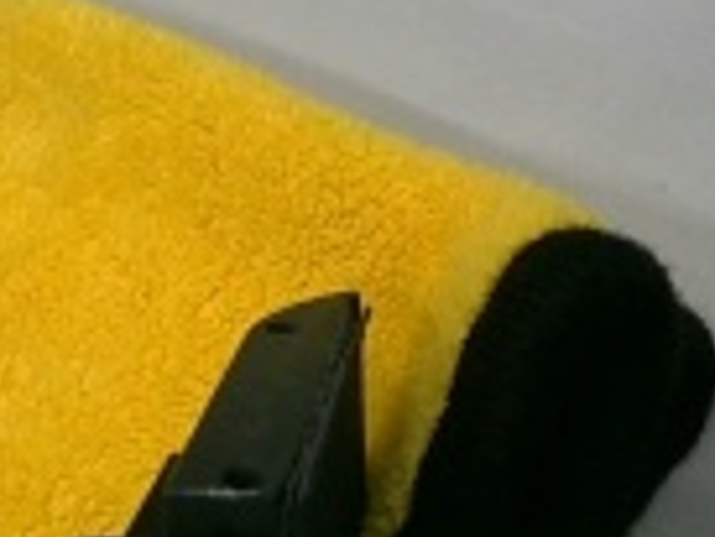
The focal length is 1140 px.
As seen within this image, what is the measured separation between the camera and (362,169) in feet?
0.384

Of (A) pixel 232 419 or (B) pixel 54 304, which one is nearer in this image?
(A) pixel 232 419

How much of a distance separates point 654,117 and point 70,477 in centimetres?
7.8

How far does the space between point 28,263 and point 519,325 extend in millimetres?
66

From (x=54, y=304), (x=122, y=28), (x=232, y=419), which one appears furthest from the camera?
(x=122, y=28)

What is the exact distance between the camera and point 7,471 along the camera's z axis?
0.353 feet

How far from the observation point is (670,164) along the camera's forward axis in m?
0.131

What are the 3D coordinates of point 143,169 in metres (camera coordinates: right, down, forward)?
(-0.024, -0.011, 0.135)

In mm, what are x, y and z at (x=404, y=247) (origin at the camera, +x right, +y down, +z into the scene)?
(5, -2, 107)

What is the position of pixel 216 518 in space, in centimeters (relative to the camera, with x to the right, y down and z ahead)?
(-0.8, 1.5, 6.8)

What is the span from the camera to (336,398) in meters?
0.081

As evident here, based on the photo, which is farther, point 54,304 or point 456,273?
point 54,304

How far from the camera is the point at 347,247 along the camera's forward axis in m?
0.108

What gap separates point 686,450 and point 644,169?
0.119 ft

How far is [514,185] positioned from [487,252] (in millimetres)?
14

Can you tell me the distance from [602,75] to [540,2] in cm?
1.6

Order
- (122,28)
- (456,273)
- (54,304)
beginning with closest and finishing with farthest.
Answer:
(456,273) → (54,304) → (122,28)

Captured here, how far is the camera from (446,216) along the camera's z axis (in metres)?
0.108

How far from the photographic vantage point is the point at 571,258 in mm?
97

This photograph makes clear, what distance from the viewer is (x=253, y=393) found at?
80mm

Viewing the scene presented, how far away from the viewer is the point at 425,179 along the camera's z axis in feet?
0.369
